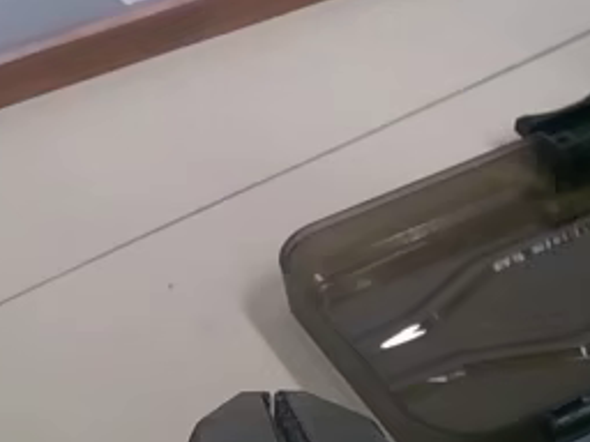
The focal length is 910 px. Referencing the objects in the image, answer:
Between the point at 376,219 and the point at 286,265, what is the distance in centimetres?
2.4

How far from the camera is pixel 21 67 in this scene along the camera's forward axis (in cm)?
33.4

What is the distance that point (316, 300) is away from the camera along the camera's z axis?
20.7 centimetres

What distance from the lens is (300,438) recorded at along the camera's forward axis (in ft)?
0.262

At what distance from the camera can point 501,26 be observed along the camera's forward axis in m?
0.316

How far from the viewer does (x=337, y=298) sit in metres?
0.208

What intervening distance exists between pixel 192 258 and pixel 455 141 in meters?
0.081

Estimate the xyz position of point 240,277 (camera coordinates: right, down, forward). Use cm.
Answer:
(-1.4, 1.4, 22.8)

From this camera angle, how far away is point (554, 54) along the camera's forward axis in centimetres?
29.4

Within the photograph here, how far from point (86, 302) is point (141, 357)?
29mm

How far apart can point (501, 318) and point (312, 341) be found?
1.61 inches

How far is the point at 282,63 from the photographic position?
32.4 cm

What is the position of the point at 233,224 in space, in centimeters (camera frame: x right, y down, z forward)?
(-1.7, 0.1, 24.8)

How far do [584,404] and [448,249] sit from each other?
6.3 cm

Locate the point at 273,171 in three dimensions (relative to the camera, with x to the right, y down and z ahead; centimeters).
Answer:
(-0.7, -1.4, 26.6)

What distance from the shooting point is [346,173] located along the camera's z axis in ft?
0.851

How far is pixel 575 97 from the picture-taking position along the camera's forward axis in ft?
0.893
